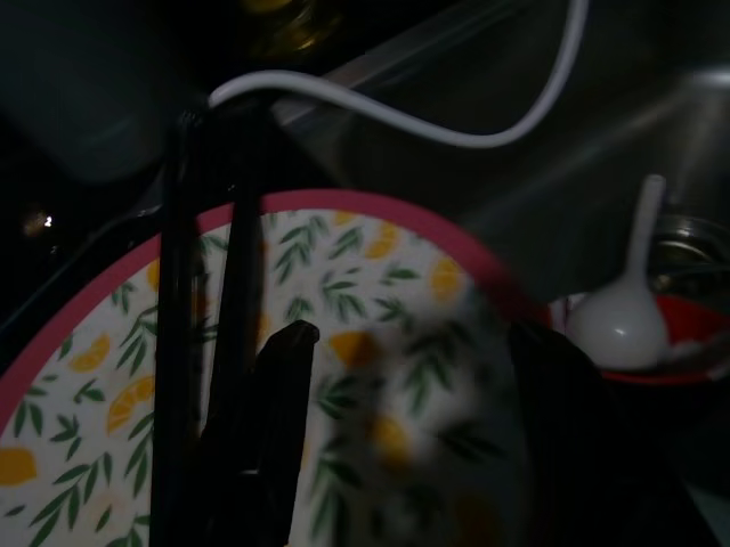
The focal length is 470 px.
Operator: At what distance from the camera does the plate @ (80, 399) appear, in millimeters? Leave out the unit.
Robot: 184
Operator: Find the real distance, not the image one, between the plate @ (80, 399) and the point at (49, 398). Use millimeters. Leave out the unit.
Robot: 13
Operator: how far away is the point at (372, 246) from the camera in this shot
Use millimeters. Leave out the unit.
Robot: 191
